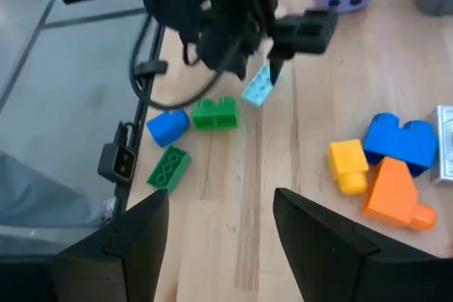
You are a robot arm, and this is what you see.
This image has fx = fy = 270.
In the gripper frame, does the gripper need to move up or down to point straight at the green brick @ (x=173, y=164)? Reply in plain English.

Shift down.

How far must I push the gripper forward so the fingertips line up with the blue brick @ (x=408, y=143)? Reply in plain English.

The blue brick @ (x=408, y=143): 17.8cm.

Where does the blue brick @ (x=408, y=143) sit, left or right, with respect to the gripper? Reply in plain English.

Looks like right.

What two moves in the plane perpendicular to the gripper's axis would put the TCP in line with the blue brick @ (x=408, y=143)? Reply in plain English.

Move 21.9cm to the right and 3.6cm down.

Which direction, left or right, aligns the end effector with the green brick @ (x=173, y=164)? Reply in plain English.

Left, no doubt.

